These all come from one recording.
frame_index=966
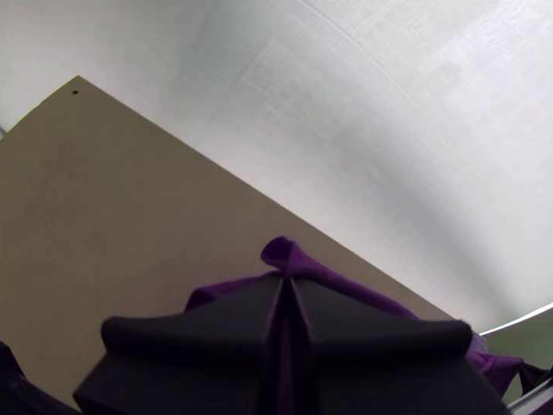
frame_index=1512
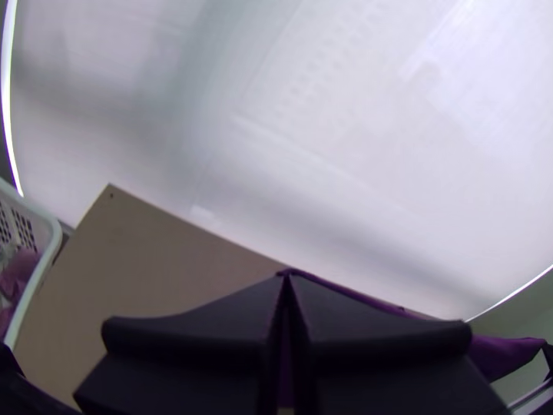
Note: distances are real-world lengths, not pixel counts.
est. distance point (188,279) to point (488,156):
618 mm
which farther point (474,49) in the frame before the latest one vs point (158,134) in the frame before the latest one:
point (158,134) in the frame before the latest one
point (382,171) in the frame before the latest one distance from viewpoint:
308 mm
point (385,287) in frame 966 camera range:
382 mm
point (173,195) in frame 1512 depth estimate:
517 mm
